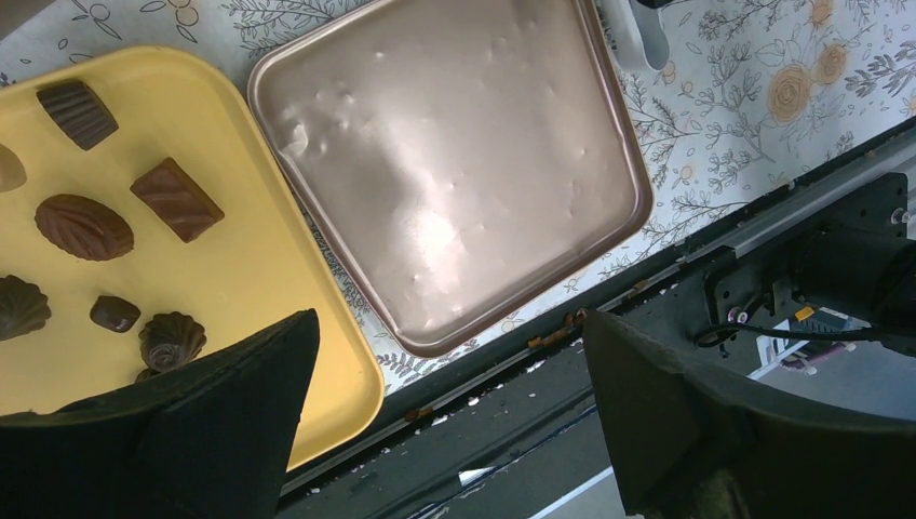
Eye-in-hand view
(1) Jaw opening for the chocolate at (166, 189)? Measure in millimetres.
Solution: 21 millimetres.
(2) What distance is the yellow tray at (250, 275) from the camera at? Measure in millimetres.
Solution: 241 millimetres.
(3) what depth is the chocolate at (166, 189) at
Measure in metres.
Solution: 0.207 metres.
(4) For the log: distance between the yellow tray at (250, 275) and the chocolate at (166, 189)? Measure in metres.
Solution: 0.056 metres.
